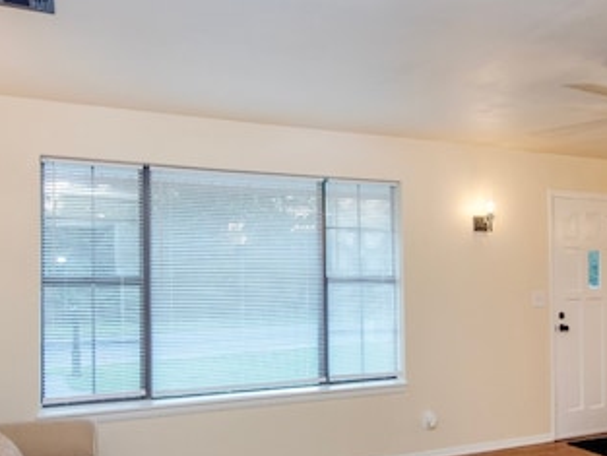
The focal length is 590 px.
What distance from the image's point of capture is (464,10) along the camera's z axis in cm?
246

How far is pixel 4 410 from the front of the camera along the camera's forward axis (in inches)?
134

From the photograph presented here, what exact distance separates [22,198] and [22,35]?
1.15 metres

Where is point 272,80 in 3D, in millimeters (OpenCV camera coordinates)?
(-161, -781, 3283)

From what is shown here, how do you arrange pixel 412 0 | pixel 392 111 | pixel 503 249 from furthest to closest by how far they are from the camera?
pixel 503 249 > pixel 392 111 > pixel 412 0

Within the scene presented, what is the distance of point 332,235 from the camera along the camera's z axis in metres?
4.42

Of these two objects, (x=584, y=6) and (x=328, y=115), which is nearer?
(x=584, y=6)

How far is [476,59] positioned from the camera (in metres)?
2.98

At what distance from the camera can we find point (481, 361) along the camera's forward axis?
4.73 m

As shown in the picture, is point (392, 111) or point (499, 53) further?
point (392, 111)

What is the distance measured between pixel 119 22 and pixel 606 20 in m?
2.04

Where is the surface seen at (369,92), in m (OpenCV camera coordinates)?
(0.39, -0.77, 3.48)

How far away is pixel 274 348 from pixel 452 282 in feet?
5.11

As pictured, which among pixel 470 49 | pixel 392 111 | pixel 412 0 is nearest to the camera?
pixel 412 0

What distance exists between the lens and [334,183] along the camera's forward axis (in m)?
4.46

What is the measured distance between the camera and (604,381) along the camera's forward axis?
204 inches

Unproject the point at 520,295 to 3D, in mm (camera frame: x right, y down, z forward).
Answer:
(1863, 590, 4934)

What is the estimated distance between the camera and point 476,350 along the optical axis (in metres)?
4.71

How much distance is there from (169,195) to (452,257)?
7.40 feet

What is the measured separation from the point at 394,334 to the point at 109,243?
7.26 feet

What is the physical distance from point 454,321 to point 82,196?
2906mm

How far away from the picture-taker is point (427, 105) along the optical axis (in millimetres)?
3751

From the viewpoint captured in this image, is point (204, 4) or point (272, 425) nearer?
point (204, 4)
